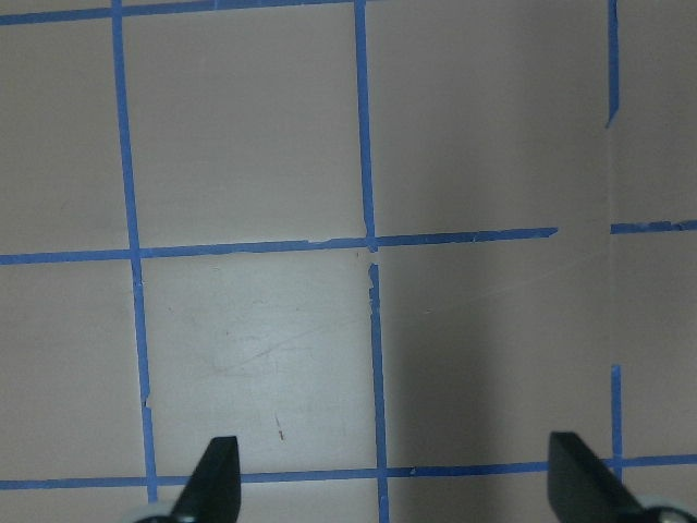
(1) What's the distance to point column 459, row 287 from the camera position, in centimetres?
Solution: about 50.5 cm
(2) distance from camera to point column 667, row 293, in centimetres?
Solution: about 50.0 cm
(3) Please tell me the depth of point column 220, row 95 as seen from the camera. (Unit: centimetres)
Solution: about 49.8 cm
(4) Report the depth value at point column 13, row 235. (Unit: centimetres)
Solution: about 51.2 cm
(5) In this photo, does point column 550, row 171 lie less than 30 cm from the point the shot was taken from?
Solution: no
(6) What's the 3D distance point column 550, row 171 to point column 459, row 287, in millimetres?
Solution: about 144 mm
